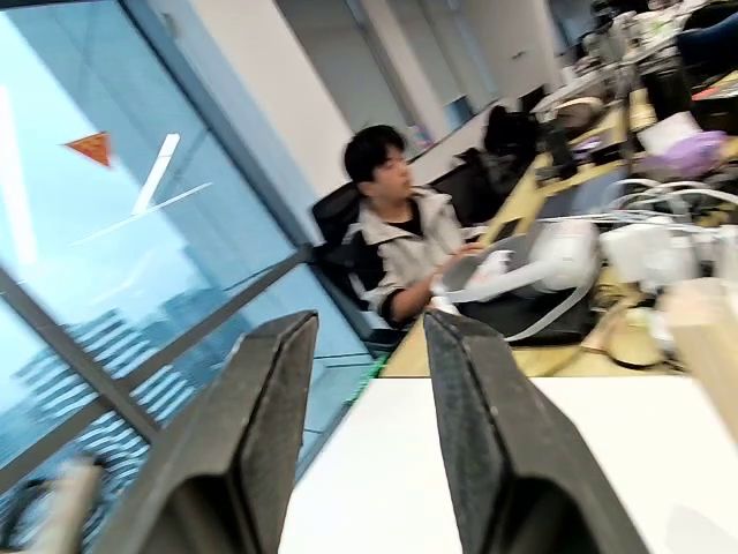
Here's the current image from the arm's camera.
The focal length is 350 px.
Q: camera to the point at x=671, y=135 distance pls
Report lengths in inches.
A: 31.1 in
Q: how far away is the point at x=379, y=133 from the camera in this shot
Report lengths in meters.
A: 1.111 m
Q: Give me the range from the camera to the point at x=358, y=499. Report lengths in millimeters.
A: 480 mm
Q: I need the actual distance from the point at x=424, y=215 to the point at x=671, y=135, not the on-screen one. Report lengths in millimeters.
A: 679 mm
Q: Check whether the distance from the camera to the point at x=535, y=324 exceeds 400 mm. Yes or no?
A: yes
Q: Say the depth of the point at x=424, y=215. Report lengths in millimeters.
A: 1258 mm
